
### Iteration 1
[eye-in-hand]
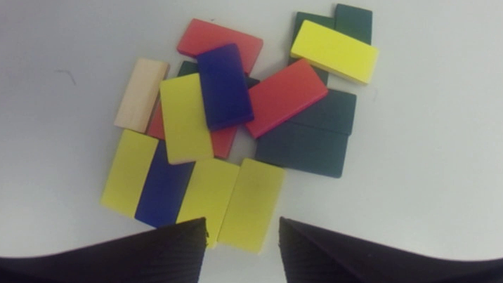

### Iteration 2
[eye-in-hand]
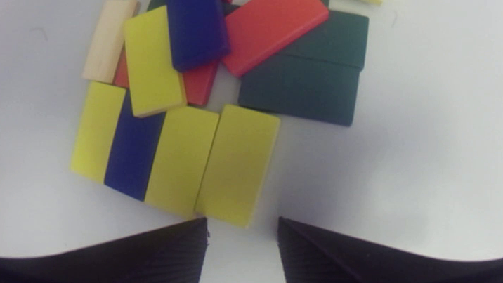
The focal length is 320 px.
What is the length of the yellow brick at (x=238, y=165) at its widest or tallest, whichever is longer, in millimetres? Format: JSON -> {"result_mm": 41}
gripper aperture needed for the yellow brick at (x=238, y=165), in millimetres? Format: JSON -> {"result_mm": 22}
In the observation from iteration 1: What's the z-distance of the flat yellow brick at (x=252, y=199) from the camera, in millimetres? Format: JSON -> {"result_mm": 147}
